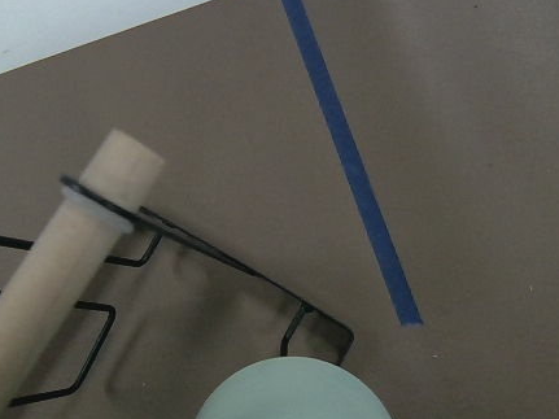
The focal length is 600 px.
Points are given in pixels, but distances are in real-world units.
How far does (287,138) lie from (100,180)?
0.20m

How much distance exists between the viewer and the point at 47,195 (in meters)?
0.32

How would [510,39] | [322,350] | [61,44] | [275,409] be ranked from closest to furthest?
[275,409]
[322,350]
[510,39]
[61,44]

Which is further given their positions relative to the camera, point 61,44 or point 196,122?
point 61,44

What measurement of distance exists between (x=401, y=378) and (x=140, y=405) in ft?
0.41

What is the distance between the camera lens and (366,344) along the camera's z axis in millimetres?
289

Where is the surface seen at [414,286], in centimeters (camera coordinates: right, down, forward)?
(6.5, 3.7, 29.3)

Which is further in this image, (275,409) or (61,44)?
(61,44)

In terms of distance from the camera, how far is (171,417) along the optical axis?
28.9cm

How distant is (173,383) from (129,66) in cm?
16.9

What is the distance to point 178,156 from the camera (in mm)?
315

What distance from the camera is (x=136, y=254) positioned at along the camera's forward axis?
30.6 cm

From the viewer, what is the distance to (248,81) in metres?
0.32

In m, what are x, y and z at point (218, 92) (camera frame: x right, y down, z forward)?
(-0.032, -0.062, 0.320)

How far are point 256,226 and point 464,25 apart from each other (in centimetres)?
15.0

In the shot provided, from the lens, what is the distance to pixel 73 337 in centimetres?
30.0

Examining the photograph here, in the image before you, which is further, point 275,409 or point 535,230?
point 535,230

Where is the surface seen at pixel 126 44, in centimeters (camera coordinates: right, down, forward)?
(-8.4, -9.0, 33.0)

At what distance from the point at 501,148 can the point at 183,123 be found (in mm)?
162

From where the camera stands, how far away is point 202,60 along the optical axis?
0.33 meters

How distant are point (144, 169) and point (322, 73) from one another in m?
0.21

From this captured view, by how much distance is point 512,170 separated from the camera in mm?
300

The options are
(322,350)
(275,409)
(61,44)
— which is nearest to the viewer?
(275,409)
